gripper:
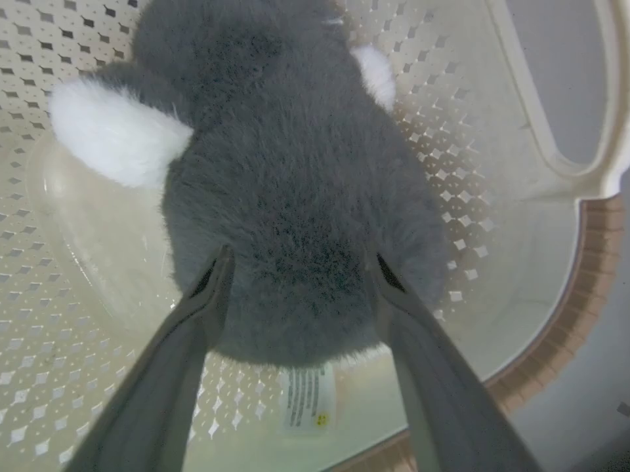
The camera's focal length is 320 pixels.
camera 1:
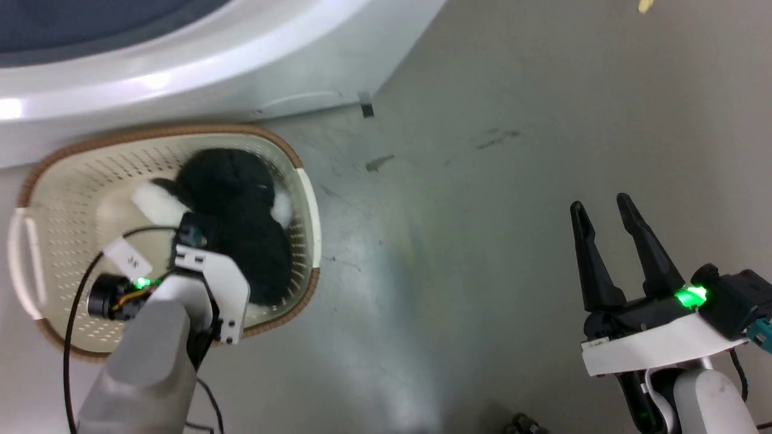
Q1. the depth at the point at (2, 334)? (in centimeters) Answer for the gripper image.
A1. That's 16.3 cm.

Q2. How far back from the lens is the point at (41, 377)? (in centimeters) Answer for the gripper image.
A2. 15.1 cm, roughly.

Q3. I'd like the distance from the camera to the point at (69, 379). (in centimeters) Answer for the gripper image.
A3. It's roughly 15.5 cm from the lens.

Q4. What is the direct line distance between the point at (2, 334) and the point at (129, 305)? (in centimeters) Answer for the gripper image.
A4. I get 6.9 cm.

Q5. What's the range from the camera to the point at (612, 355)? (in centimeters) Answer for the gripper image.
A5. Estimated at 30.0 cm.

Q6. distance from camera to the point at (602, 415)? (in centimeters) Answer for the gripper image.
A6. I'd say 29.6 cm.

